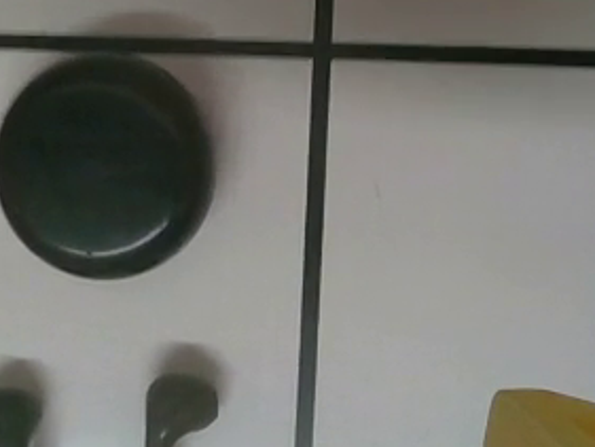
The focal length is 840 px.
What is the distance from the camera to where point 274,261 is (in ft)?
0.626

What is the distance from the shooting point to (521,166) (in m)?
0.184

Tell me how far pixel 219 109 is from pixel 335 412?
72mm

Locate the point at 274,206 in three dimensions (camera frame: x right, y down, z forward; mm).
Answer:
(-5, -4, 189)

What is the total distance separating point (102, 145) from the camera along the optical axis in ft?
0.575

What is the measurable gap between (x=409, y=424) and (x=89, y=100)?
0.327 feet

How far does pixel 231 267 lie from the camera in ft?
0.629

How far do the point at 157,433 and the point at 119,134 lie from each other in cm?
6.7

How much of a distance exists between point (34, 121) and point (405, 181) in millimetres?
81

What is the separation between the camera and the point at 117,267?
179mm

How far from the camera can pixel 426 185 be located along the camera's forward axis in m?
0.186

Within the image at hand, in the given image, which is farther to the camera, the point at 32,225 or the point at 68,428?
the point at 68,428

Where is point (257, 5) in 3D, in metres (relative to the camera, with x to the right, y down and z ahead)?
(-0.009, -0.048, 0.182)

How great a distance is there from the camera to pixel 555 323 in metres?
0.189

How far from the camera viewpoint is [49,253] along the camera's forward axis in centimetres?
17.8
